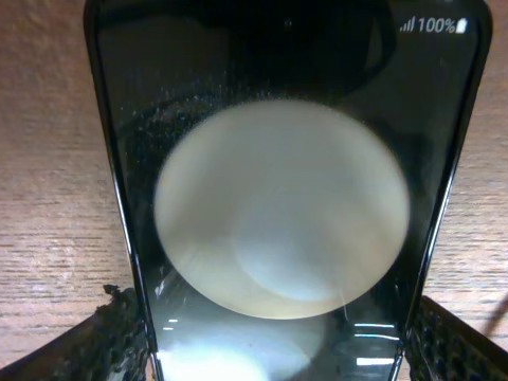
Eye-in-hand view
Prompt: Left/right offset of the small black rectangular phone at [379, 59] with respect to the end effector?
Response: Right by 0.8 inches

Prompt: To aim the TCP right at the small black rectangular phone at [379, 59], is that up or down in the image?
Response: Up

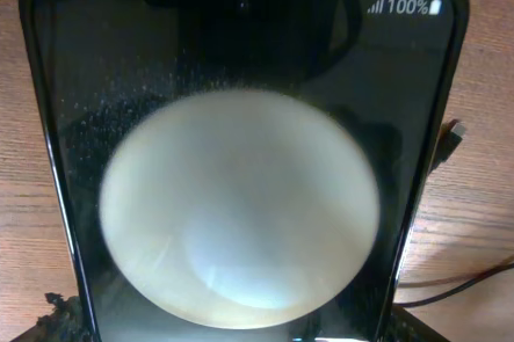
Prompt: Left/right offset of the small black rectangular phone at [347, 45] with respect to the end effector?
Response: Right by 0.7 inches

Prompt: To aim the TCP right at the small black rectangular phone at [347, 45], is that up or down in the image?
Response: Up

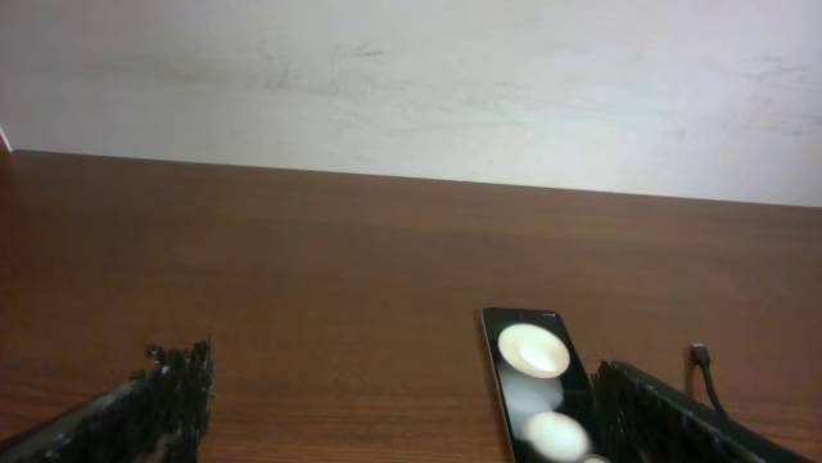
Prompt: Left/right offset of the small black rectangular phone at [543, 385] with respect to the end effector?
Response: Right by 3.9 inches

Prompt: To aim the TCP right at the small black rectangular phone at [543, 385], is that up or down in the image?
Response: Down

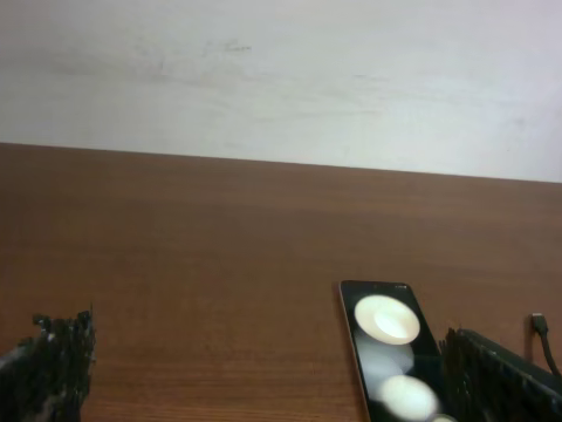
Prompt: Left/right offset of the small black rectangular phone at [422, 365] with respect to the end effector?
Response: Right by 4.6 inches

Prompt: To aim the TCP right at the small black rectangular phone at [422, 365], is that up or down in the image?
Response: Down

